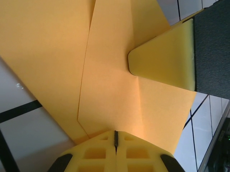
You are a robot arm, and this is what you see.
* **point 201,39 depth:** 2.4 inches
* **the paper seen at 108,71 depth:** 3.7 inches
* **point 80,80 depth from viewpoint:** 3.2 inches
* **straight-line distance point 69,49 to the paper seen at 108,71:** 1.1 inches
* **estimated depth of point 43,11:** 2.7 inches
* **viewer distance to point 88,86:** 3.4 inches
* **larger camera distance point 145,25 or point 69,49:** Point 145,25
